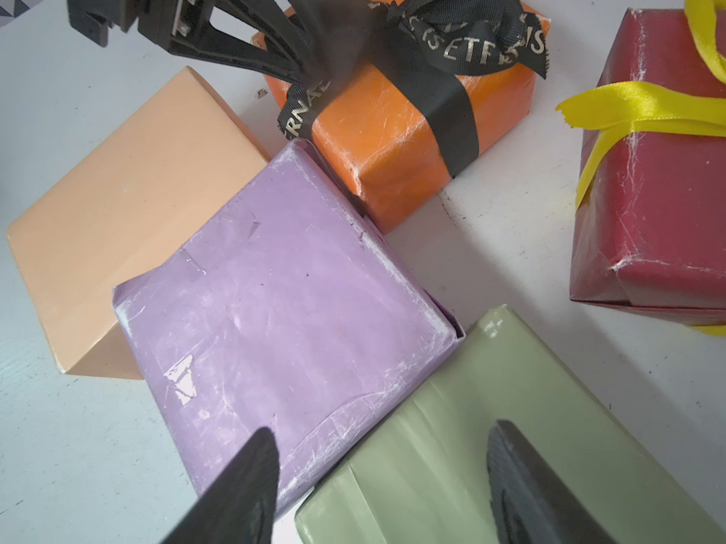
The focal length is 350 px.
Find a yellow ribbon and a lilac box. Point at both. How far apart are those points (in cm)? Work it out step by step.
Yellow ribbon: pixel (616, 105), depth ≈ 17.1 cm
Lilac box: pixel (285, 329), depth ≈ 17.1 cm
Difference across the image ≈ 19.2 cm
Depth difference = 17.1 - 17.1 = 0.0 cm
Distance = √(difference across the image² + depth difference²) = √(19.2² + 0.0²) = 19.2 cm
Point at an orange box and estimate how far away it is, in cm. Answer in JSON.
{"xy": [371, 133], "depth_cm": 20.1}
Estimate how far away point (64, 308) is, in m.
0.22
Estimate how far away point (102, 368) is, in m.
0.23
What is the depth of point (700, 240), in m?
0.15
